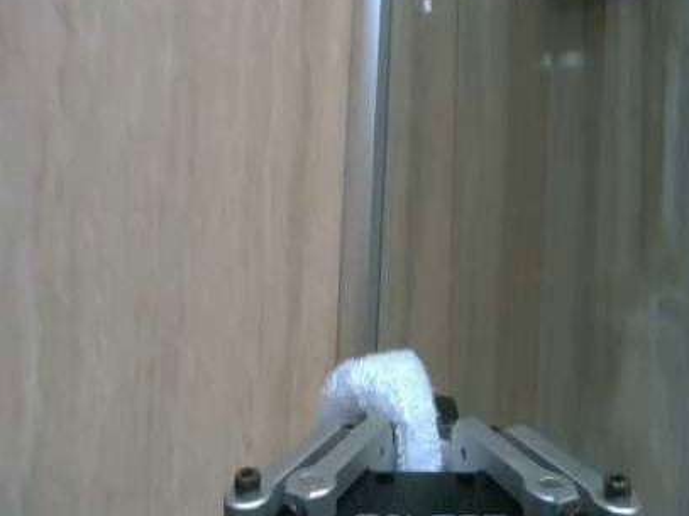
From the lens, pixel (336, 332) is about 640 millimeters away.
For pixel (149, 39) versus pixel (354, 168), the deeper object is pixel (354, 168).
From pixel (149, 39) to pixel (354, 168) it is 259 millimeters.
As far as I can tell, pixel (132, 398) is 454 millimeters from the camera.
The photo places pixel (256, 120) at a depth of 545 millimeters.
The distance from pixel (48, 286) to pixel (256, 120) is 220 millimeters.
The scene depth at pixel (185, 501) is 494 millimeters.
The 3D distance between pixel (336, 332) and pixel (185, 501) comes to 215 millimeters.
